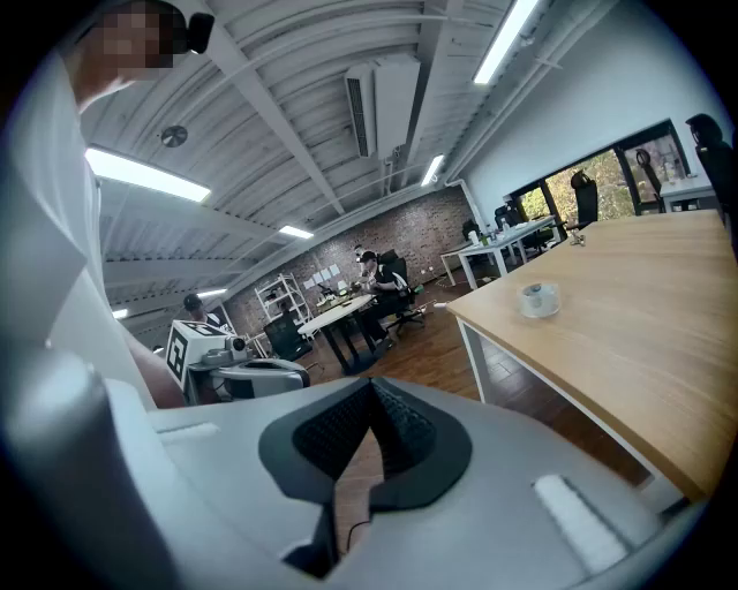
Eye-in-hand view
The spot at pixel (423, 304) is more remote from the camera than the spot at pixel (499, 360) by 202 cm.
The spot at pixel (442, 241) is more remote from the camera than the spot at pixel (307, 188) by 168 cm.
The spot at pixel (338, 201) is more remote from the camera than the spot at pixel (388, 331) by 86 cm.
Seen from the camera, the spot at pixel (482, 164) lies at a depth of 307 cm.
Between the spot at pixel (499, 360) and the spot at pixel (423, 304), the distance is 204 cm.
